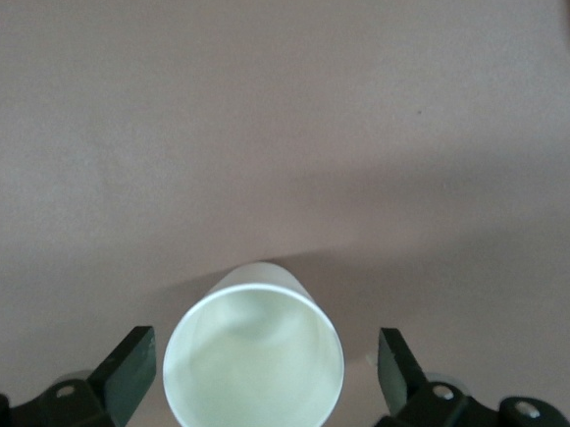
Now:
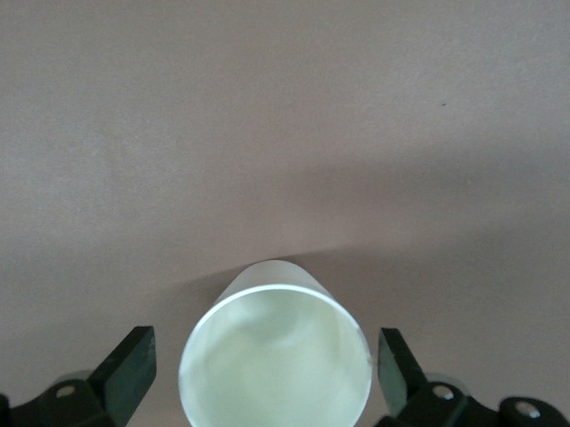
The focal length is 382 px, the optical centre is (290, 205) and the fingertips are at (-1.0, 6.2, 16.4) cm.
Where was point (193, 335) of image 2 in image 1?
[176, 334]
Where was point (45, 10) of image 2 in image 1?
[40, 27]
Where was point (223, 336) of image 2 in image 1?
[209, 335]
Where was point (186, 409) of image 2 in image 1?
[174, 408]
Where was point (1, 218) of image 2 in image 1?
out of view
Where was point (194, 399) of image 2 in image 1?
[181, 397]
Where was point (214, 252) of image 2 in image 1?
[202, 255]
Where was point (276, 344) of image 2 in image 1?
[260, 342]
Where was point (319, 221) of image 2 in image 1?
[302, 224]
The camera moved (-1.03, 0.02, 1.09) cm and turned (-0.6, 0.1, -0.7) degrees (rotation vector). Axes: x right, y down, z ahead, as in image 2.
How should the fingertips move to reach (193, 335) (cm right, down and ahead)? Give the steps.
Same point in image 1: (176, 334)
Lens distortion: small
Without the rotation = (176, 334) rotated by (0.6, -0.1, 0.7) degrees = (174, 328)
Shift in x = 174 - 193 = -19 px
Pixels from centre = 174 - 290 = -116 px
Depth = (focal length * move right - pixels from centre * move ahead) / shift = (382 * (-1.03) - (-116) * 1.09) / (-19) = (-393.46 - (-126.44)) / (-19) = -267.02 / (-19) = 14.1 cm
Right of the camera = (x - centre x) * depth / focal length = (193 - 290) * 14.1 / 382 = -3.6 cm
Down from the camera = (y - centre y) * depth / focal length = (335 - 205) * 14.1 / 382 = 4.8 cm
Offset = (right, down, depth) - fingertips = (-3.6, 4.8, 14.1) - (-1.0, 6.2, 16.4) = (-2.6, -1.4, -2.3) cm
Between the fingers? maybe
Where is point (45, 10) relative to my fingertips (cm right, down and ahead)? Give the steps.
Same point in image 1: (40, 27)
Lens distortion: small
Without the rotation = (40, 27) rotated by (0.6, -0.1, 0.7) degrees = (40, 19)
Shift in y = 19 - 10 = 9 px, too small to triangulate
Depth ~ 20.9 cm
Right of the camera ~ -13.6 cm
Down from the camera ~ -10.8 cm
Offset = (right, down, depth) - fingertips = (-13.6, -10.8, 20.9) - (-1.0, 6.2, 16.4) = (-12.6, -17.0, 4.5) cm
Between the fingers? no
